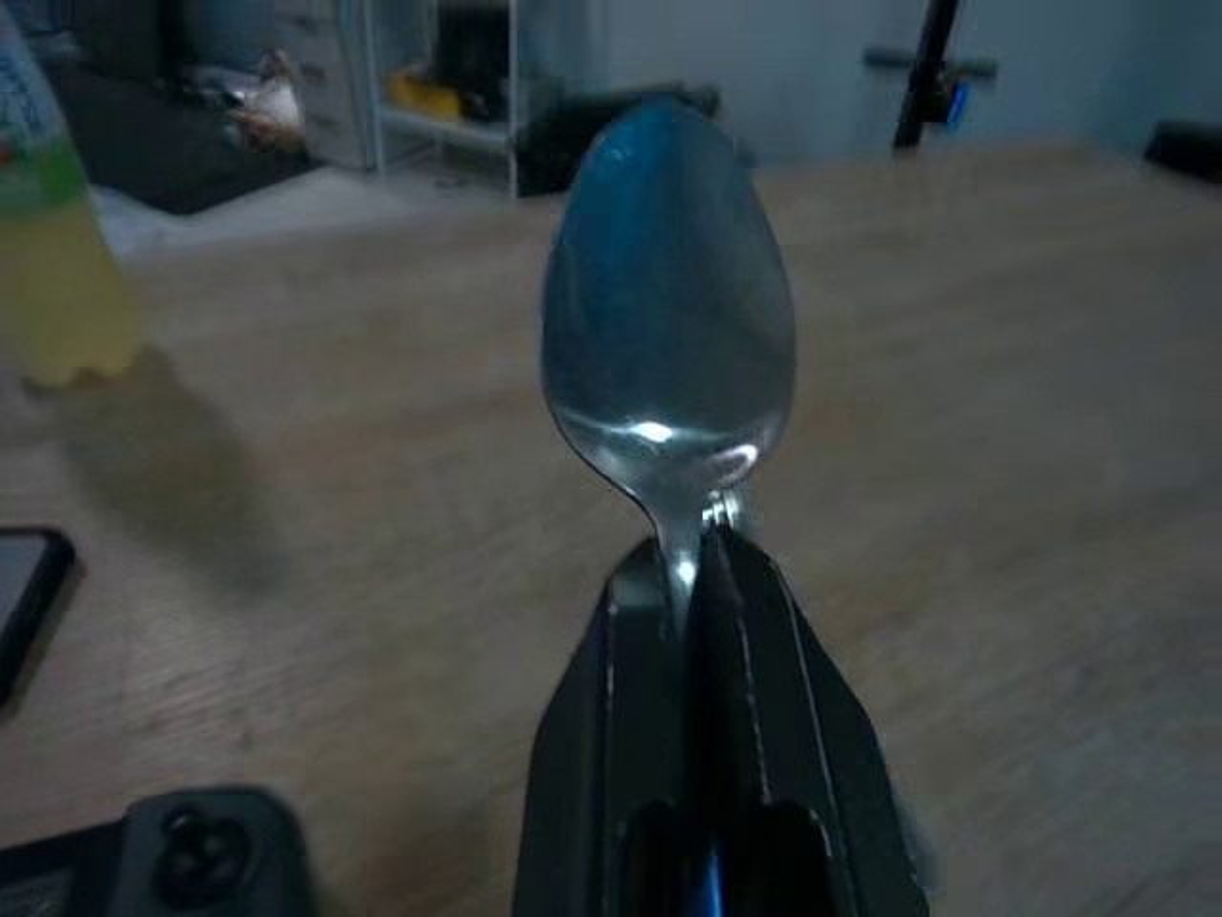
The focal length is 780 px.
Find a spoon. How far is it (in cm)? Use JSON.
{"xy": [669, 310], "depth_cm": 11.7}
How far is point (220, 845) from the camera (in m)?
0.176
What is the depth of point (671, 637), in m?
0.088
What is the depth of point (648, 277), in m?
0.118
